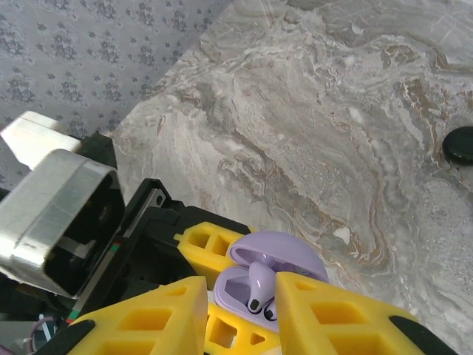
<question>Scanning sideways across the image, starting from which edge, left or right, would the puck at 462,143 turn up later?</question>
<answer>left</answer>
<question>Which direction, left or right, would you tug the puck at 462,143 to get it nearer the middle of the image?</question>
<answer>left</answer>
